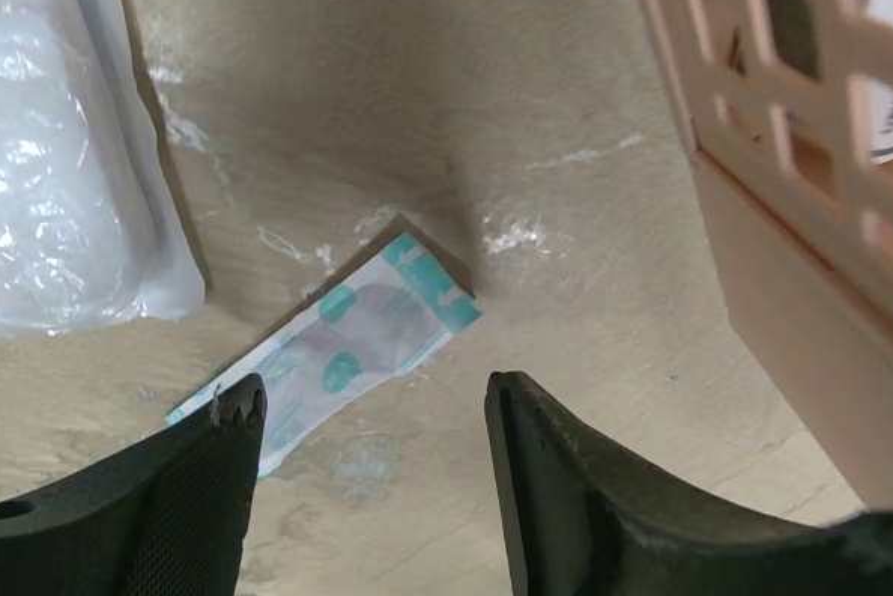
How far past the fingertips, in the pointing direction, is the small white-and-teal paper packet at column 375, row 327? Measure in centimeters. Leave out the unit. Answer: 1.5
